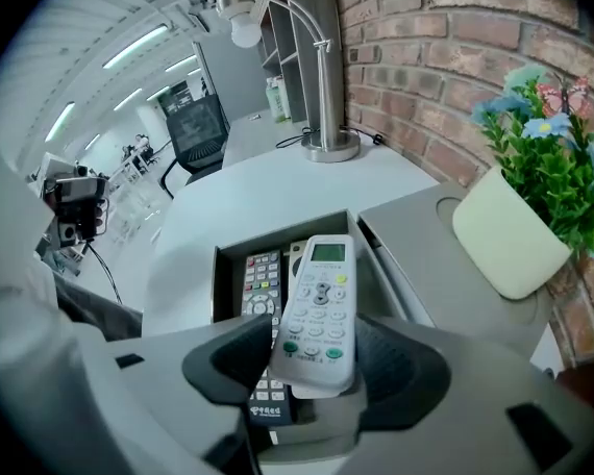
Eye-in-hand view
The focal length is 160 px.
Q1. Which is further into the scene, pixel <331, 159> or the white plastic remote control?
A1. pixel <331, 159>

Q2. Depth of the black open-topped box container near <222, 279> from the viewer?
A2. 18.3 centimeters

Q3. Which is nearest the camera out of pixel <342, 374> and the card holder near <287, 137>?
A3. no card holder visible

